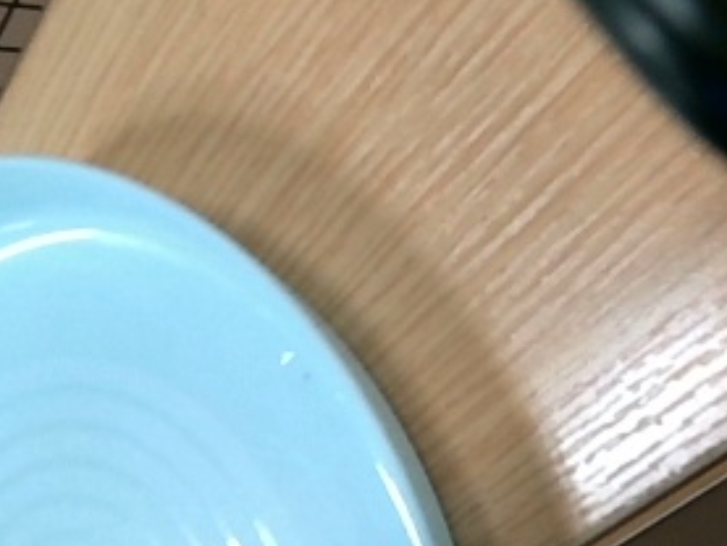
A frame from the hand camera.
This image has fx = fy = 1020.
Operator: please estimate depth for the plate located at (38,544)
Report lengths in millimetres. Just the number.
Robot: 196
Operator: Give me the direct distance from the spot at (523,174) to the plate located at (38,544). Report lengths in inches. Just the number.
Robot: 4.6
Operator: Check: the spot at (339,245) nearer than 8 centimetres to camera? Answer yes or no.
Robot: no
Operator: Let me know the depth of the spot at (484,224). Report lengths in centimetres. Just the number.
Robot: 14.9
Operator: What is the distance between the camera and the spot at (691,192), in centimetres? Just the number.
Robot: 12.5
